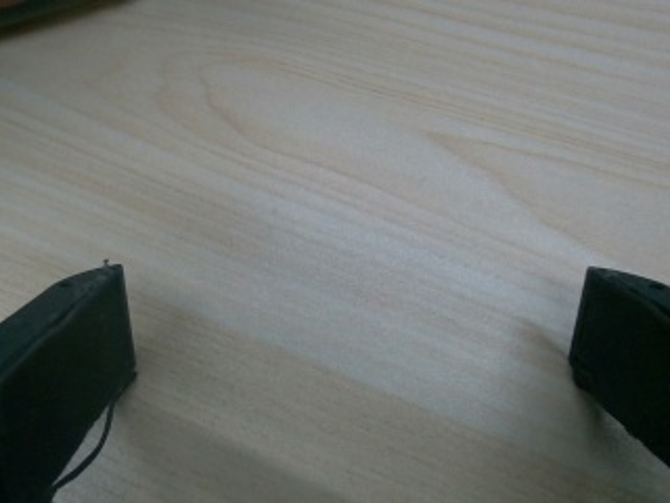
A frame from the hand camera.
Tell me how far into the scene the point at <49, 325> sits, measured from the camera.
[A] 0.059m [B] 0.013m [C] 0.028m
[A]

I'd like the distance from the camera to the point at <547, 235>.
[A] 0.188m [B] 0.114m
[B]

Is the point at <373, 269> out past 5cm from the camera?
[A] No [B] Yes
[B]

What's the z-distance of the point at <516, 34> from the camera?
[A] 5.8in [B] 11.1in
[A]

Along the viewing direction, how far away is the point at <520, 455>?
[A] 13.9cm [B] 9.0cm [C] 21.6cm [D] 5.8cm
[B]

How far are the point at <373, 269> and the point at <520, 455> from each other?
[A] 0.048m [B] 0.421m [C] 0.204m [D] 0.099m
[A]

